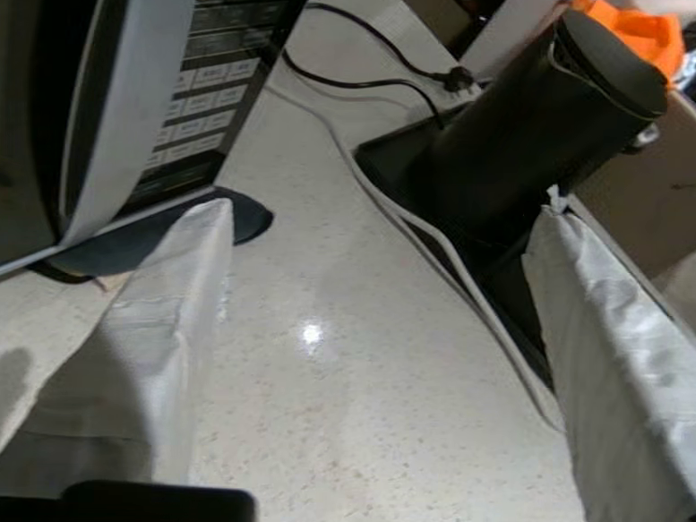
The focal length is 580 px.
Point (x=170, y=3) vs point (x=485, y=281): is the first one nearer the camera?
yes
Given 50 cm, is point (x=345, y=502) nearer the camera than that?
yes
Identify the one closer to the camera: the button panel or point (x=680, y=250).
The button panel sits closer.
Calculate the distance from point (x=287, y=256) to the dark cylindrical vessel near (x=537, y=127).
approx 23.1 cm
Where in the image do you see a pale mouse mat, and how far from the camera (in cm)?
This photo doesn't show any pale mouse mat.
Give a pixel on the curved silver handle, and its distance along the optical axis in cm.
(x=126, y=81), 21.6 cm
